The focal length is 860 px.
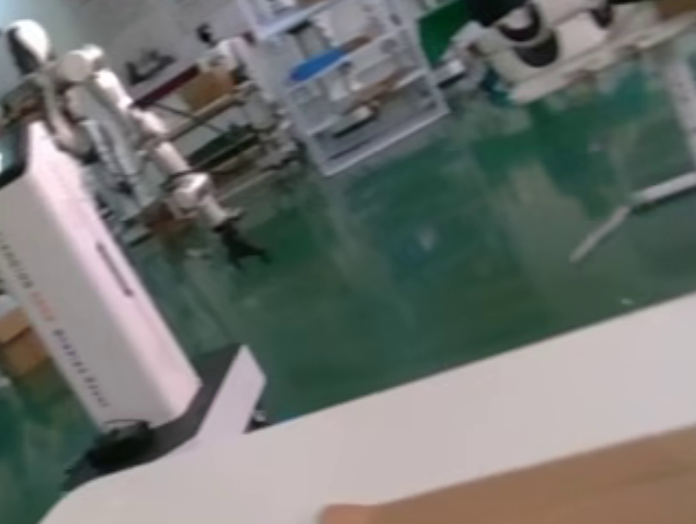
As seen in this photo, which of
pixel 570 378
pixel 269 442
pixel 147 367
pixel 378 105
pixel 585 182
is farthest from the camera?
pixel 378 105

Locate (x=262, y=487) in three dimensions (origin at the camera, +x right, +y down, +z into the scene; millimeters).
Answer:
(-79, 208, 773)

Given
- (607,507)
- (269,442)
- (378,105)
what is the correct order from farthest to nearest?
(378,105), (269,442), (607,507)

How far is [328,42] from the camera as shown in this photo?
6.749 meters

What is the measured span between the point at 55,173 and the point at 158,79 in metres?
5.037

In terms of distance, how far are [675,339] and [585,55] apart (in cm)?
124.7

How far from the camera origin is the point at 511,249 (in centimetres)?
367.8

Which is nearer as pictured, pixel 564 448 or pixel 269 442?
pixel 564 448

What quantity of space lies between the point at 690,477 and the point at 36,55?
2565mm

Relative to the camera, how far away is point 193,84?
7200 millimetres

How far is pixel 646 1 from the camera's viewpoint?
174.1 centimetres

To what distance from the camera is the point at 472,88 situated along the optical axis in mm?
6558

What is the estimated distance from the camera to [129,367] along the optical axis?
7.813 ft

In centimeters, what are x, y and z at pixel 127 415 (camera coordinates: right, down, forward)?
(-63.9, 44.5, 240.4)

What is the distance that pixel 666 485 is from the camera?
514mm

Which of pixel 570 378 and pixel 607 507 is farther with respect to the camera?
pixel 570 378

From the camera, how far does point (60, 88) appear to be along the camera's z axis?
262.7 centimetres

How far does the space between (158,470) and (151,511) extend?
0.097 meters

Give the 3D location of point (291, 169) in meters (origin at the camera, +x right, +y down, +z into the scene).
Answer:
(-0.476, -0.748, 7.045)

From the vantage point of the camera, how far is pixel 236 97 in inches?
275.43

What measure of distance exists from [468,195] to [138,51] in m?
3.844

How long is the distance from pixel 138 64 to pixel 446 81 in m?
2.628

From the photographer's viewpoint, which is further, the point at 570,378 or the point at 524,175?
the point at 524,175
